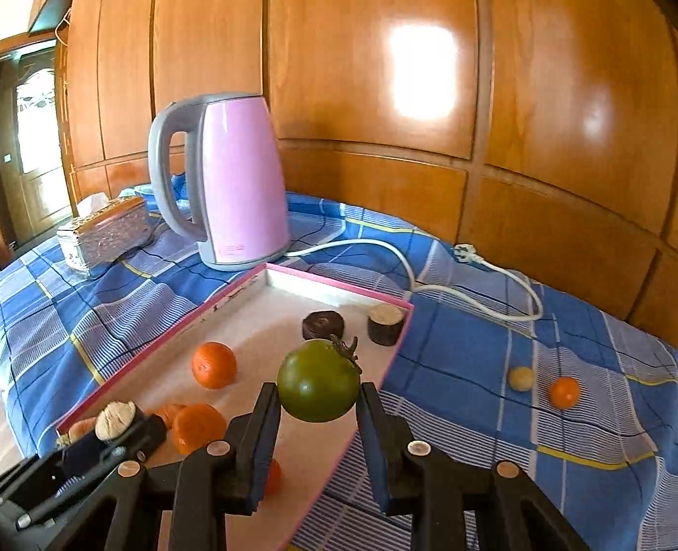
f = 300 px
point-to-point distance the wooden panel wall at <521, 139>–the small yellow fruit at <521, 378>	34.4 centimetres
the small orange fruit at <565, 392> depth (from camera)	22.0 centimetres
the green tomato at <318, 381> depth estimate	10.2 centimetres
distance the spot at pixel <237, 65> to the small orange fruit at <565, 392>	73.7 centimetres
